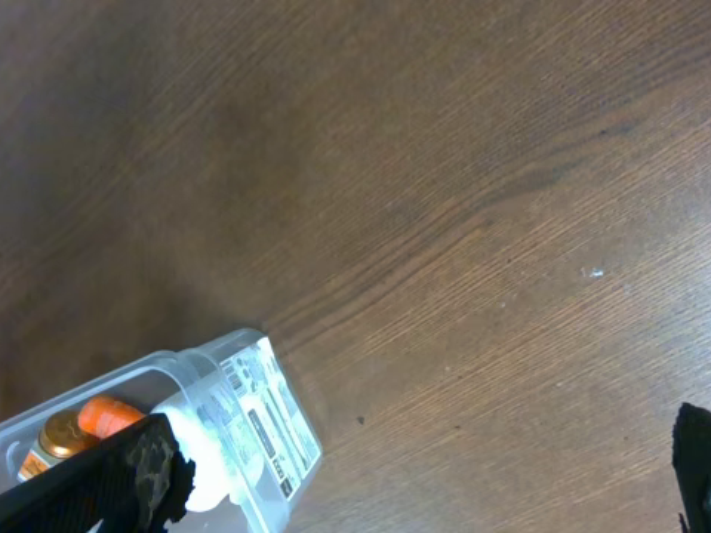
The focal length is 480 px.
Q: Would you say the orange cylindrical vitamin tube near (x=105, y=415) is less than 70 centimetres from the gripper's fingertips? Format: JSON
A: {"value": true}
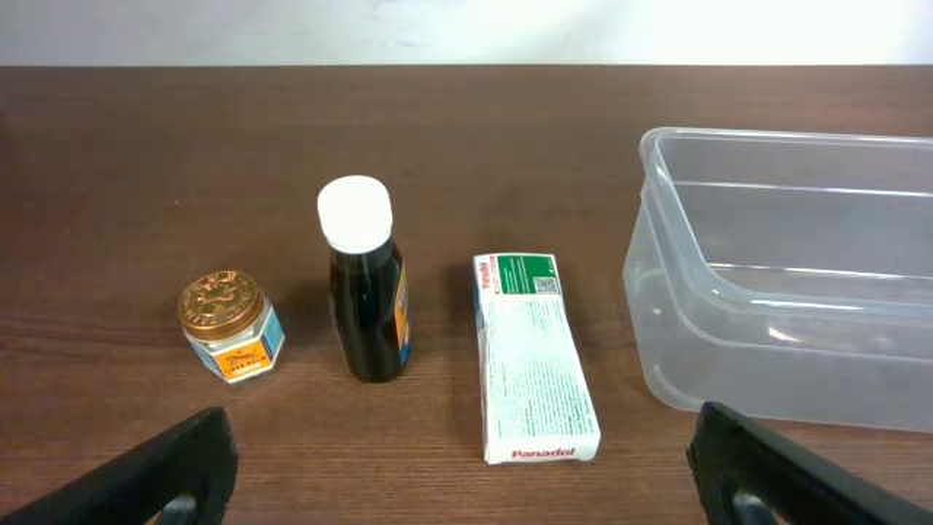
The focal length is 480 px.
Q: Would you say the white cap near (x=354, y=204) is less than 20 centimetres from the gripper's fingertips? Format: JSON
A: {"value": true}
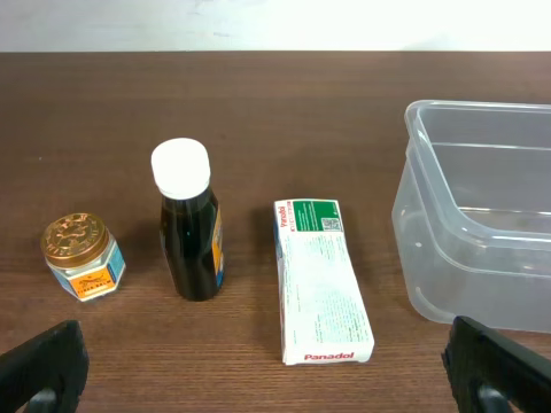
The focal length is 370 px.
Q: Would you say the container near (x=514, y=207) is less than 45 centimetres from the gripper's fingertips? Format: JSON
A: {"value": true}
